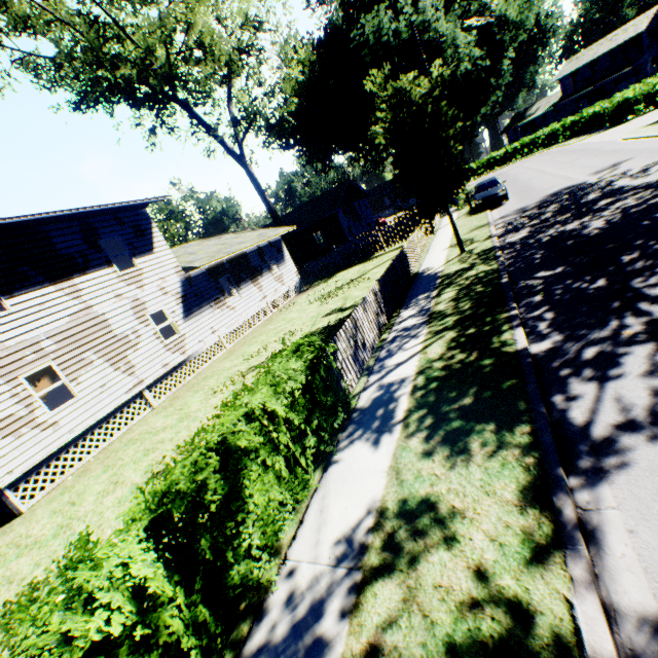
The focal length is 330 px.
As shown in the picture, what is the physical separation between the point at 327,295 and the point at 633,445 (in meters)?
16.2

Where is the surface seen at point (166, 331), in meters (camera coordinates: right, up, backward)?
(-9.50, -0.15, -19.19)

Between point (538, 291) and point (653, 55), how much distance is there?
217 ft

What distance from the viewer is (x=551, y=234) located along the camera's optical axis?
11305 mm

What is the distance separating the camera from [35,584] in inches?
244

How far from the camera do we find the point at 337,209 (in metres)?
30.2

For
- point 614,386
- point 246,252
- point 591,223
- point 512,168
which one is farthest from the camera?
point 512,168

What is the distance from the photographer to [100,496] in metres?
8.59

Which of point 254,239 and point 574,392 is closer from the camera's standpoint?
point 574,392

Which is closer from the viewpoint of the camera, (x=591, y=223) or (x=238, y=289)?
(x=591, y=223)

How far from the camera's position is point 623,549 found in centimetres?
288

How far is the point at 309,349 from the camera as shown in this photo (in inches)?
243

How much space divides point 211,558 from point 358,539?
169cm

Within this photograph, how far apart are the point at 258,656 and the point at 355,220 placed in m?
33.3

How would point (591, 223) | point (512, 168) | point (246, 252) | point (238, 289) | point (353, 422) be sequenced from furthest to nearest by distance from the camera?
point (512, 168) → point (246, 252) → point (238, 289) → point (591, 223) → point (353, 422)

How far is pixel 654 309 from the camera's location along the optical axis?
5.50 m

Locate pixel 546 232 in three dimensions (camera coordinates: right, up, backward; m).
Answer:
(7.77, 3.44, -11.76)

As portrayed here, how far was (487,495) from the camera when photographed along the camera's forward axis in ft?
12.3

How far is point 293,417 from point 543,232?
11.8m

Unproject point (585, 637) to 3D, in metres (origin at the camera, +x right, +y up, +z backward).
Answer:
(1.89, -2.28, -2.43)

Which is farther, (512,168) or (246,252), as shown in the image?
(512,168)

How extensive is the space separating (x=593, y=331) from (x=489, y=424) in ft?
9.25

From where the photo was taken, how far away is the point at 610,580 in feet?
9.00
